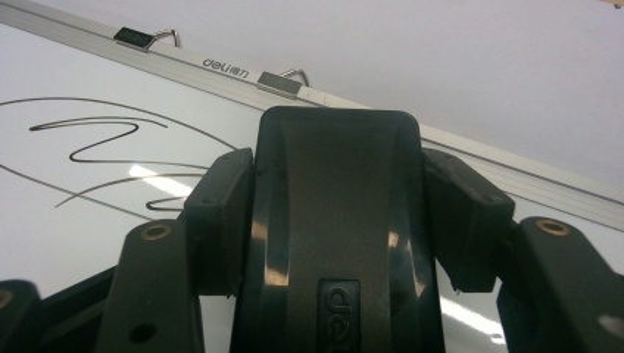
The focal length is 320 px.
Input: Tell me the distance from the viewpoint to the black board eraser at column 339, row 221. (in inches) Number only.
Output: 3.1
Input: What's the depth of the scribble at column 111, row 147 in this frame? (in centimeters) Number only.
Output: 12.9
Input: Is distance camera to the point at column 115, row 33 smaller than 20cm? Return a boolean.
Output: True
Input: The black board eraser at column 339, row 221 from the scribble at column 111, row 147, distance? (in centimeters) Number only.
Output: 10.4
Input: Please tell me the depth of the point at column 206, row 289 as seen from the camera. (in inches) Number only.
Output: 2.9
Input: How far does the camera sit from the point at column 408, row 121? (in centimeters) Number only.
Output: 9.3
